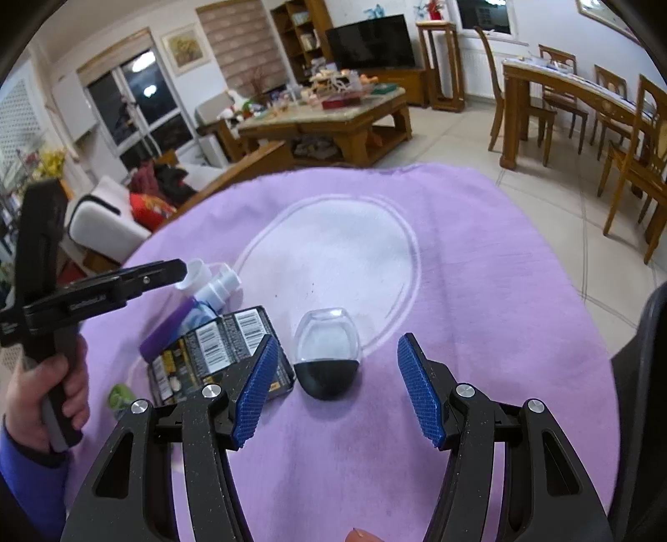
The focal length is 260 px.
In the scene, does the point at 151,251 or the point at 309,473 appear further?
the point at 151,251

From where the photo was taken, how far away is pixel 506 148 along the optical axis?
1305 mm

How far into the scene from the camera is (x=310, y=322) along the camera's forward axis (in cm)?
15.7

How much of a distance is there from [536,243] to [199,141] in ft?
11.530

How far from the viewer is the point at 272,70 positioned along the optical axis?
9.626ft

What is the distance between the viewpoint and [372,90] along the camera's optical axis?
1535 mm

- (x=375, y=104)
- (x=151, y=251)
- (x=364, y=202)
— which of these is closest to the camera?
(x=364, y=202)

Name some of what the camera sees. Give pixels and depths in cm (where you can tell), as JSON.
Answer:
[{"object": "clear-and-black plastic case", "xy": [329, 355]}, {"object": "cloth", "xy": [500, 292], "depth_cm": 14.1}, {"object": "black barcoded packet", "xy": [217, 355], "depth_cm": 13.8}, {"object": "small green scrap", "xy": [119, 395]}, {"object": "purple bottle", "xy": [175, 323], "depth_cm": 16.0}]

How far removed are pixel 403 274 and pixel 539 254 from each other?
0.354 feet

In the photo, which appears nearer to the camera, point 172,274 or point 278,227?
point 172,274

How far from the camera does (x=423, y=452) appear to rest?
0.103 metres

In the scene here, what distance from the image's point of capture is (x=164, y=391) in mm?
133

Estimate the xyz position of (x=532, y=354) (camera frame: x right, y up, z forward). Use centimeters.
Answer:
(11.2, -4.3, 11.0)

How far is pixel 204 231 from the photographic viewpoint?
0.923ft

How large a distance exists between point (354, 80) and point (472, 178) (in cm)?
186.5

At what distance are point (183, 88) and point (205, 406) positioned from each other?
3838mm

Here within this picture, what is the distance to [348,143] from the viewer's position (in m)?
1.464

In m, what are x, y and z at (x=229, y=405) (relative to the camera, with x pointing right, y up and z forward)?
(-0.034, -0.041, 0.072)
